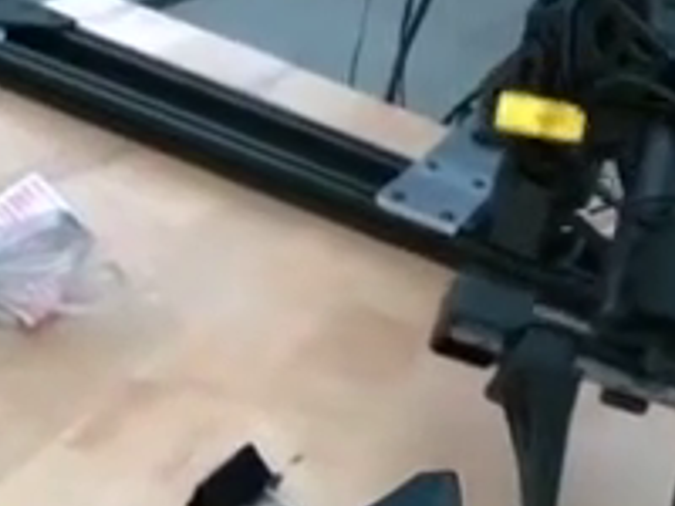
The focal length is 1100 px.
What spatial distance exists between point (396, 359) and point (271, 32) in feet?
9.183

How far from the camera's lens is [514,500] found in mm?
462

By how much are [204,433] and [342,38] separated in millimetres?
2918

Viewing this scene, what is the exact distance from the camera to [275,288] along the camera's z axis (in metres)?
0.571

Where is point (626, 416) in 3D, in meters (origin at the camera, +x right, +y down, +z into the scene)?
(0.142, 0.081, 0.526)

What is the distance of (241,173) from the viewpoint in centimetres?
65.4

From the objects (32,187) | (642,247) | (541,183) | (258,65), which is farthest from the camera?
(258,65)

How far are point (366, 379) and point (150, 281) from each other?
4.57 inches

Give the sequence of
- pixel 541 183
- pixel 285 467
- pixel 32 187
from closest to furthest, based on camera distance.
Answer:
pixel 285 467
pixel 32 187
pixel 541 183

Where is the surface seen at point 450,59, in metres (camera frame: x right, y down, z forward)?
(0.334, -0.562, 3.221)

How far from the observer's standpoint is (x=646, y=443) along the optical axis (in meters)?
0.510

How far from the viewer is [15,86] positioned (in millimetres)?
698

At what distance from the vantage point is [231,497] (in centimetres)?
43.4

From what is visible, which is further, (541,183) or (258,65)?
(258,65)

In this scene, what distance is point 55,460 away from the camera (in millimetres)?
447

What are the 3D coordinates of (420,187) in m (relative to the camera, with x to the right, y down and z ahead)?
(0.050, -0.038, 0.646)

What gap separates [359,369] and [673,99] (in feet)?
0.659

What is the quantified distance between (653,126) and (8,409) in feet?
0.902

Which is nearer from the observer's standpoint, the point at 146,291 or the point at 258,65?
the point at 146,291

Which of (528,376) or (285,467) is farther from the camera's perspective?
(285,467)

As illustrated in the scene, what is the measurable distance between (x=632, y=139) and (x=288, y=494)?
19.6 centimetres

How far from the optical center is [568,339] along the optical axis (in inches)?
16.16

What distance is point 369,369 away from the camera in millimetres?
528
